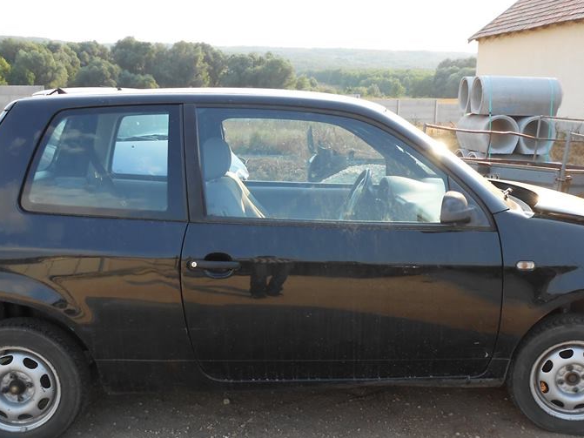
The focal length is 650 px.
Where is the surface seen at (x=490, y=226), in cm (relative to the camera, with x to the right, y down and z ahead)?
(98, 4, 316)

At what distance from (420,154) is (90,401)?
2.31 m

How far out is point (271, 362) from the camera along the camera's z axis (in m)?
3.26

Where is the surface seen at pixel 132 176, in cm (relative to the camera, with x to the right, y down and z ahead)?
(-81, -22, 333)

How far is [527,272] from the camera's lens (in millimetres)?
3154

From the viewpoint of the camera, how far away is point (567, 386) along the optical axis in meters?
3.35

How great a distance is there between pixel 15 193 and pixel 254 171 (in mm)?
1191

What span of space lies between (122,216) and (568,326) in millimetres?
2315

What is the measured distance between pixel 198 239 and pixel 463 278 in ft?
4.28

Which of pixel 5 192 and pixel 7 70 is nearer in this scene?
pixel 5 192

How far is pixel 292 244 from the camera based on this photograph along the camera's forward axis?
313 centimetres

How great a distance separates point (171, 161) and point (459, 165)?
1448 millimetres

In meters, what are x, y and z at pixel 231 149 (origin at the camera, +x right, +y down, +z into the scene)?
(-0.31, -0.36, 3.37)

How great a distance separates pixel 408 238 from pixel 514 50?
19.5 metres

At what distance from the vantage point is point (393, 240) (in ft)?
10.3

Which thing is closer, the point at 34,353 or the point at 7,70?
the point at 34,353

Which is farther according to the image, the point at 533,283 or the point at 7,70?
the point at 7,70

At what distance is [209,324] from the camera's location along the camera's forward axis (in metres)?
3.19

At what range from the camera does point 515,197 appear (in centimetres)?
383

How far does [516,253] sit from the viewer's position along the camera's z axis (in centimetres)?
315

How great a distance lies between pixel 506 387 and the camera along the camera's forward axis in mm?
3417
